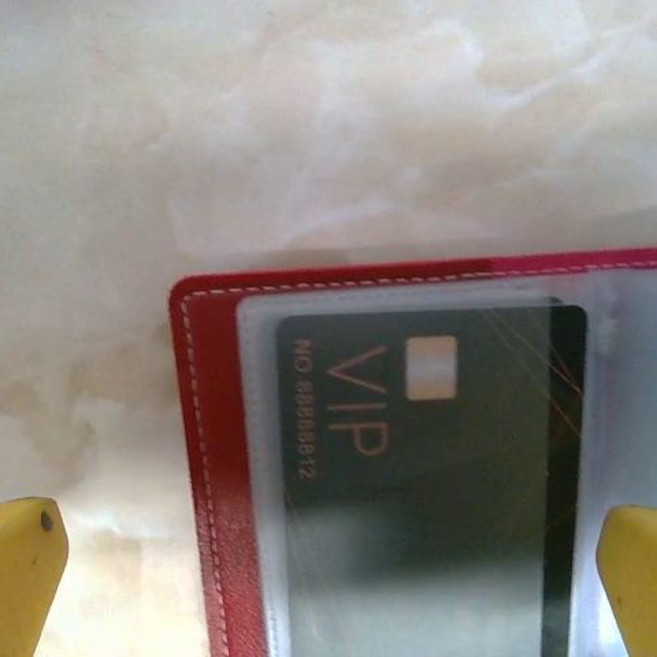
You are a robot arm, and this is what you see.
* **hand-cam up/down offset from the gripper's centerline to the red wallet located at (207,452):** 8 mm up.
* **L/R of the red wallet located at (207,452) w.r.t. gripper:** Left.
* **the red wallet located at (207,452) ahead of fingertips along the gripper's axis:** 11 mm.
